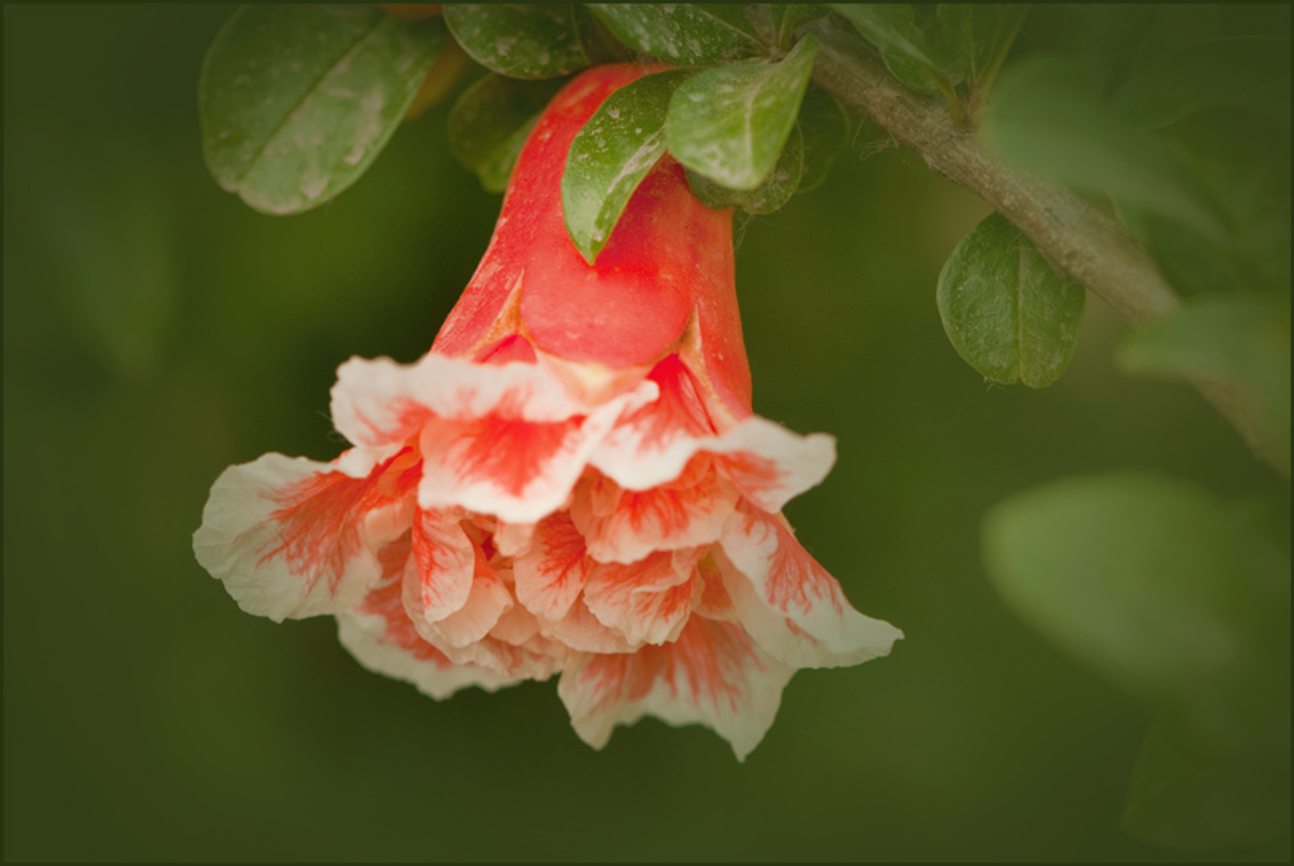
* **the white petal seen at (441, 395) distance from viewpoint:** 10.8 centimeters
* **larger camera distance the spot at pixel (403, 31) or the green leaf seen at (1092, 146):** the spot at pixel (403, 31)
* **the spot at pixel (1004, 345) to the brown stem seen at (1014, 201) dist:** 1.4 centimeters
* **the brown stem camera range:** 11.6 centimeters
